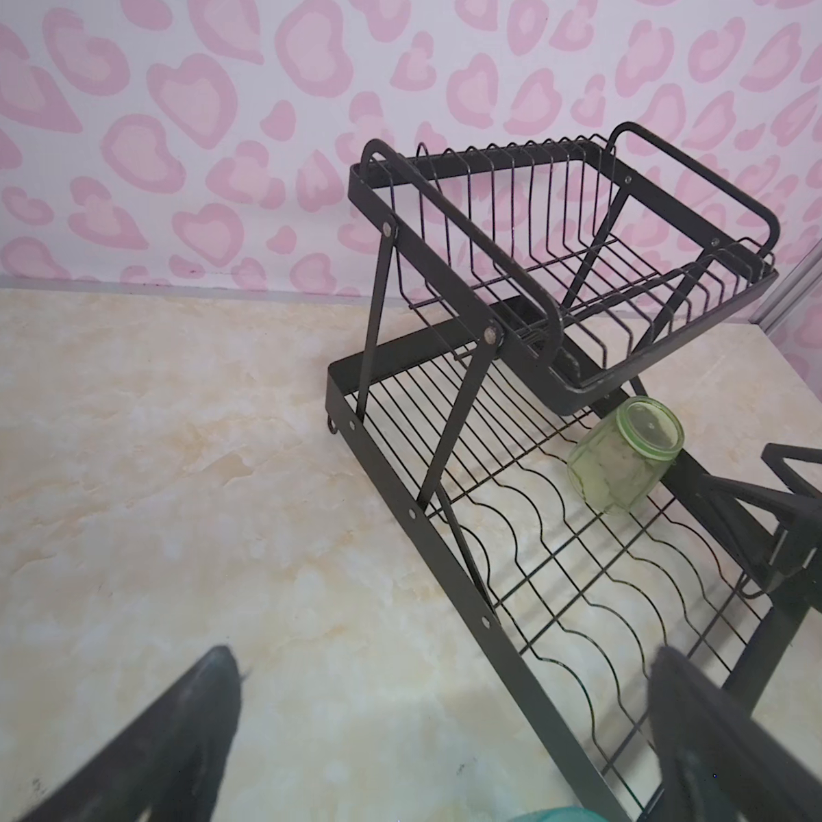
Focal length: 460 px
### How far should you strafe to line up with the dish rack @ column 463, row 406? Report lengths in centimetres.
right by 1.4 centimeters

### How far in the gripper's pointing direction does the dish rack lie beyond the fingertips? Report lengths in centimetres.
~18.9 centimeters

